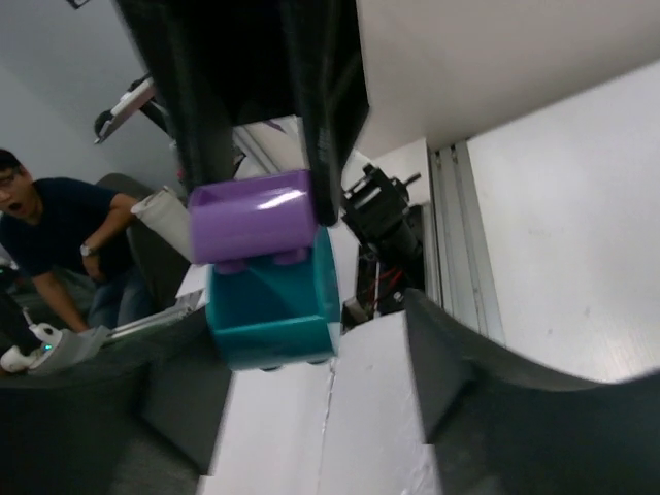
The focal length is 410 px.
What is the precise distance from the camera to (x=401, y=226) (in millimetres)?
540

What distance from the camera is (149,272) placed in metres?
1.638

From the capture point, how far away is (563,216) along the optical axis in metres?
0.494

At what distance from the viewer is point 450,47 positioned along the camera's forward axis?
2.166 ft

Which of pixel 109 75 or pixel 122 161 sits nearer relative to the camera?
pixel 109 75

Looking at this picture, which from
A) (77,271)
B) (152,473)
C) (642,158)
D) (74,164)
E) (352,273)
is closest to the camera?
(152,473)

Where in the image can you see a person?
(58, 237)

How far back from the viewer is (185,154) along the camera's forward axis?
122mm

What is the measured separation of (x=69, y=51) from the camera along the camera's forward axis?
7.008ft

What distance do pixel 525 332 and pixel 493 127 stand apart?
0.448m

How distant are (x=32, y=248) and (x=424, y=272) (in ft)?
5.946

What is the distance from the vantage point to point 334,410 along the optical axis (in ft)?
1.586

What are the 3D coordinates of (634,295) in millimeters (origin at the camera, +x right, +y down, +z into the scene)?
(285, 49, 386)

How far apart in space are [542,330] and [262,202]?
39.7 centimetres

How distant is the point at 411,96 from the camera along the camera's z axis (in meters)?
0.723

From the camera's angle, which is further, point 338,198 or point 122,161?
point 122,161

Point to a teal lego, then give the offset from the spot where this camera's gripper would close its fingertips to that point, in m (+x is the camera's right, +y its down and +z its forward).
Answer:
(273, 303), offset (-0.012, -0.003, -0.041)

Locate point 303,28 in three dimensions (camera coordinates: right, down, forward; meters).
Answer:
(-0.011, -0.065, 0.120)

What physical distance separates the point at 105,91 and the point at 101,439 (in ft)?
8.937
